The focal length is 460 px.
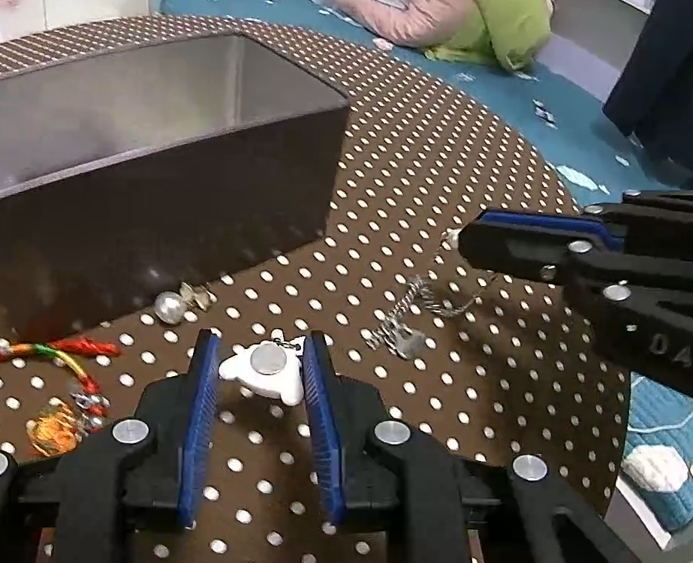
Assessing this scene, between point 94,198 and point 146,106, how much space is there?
105mm

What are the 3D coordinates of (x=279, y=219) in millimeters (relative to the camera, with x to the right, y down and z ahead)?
(-27, -25, 182)

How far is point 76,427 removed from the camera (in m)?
0.120

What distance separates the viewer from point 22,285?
0.119m

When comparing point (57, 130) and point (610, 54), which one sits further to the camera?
point (610, 54)

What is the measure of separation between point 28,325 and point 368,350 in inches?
4.87

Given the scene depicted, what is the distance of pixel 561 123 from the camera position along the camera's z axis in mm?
1112

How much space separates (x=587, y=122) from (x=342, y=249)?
50.51 inches

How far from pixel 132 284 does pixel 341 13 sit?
1536 millimetres

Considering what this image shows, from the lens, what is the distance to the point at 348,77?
347 mm

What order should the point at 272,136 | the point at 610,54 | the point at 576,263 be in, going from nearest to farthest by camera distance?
1. the point at 576,263
2. the point at 272,136
3. the point at 610,54

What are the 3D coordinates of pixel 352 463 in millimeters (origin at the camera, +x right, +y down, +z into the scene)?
(2, 34, 81)

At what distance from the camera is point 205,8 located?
122.3 centimetres

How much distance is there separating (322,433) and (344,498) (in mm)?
19

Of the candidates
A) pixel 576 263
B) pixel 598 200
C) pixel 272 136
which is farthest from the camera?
pixel 598 200

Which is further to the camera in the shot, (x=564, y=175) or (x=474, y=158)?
(x=564, y=175)

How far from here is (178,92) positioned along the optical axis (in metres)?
0.206

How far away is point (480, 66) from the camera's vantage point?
1278 millimetres

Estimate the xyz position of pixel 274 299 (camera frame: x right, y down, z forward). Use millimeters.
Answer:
(-28, 7, 181)

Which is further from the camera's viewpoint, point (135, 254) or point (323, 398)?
point (135, 254)

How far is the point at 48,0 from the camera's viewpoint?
1.052 metres

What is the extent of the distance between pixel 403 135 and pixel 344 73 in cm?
10.0

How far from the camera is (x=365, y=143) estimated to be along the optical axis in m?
0.280
